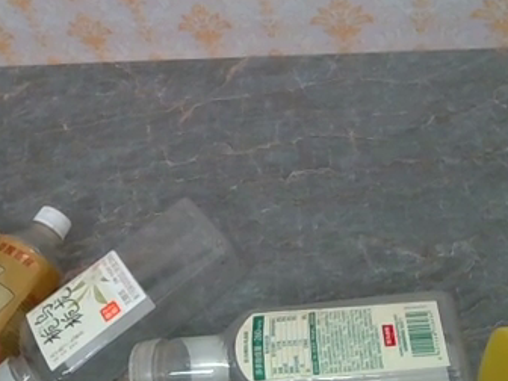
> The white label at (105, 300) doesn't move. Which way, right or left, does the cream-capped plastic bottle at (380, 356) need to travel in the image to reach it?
left
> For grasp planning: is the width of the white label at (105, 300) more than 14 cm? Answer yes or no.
no
